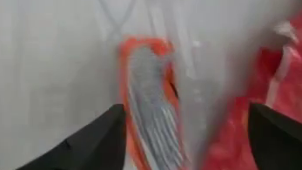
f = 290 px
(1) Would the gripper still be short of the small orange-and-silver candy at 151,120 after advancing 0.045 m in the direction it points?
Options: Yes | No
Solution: No
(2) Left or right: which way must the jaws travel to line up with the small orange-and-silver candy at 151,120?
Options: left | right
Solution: left
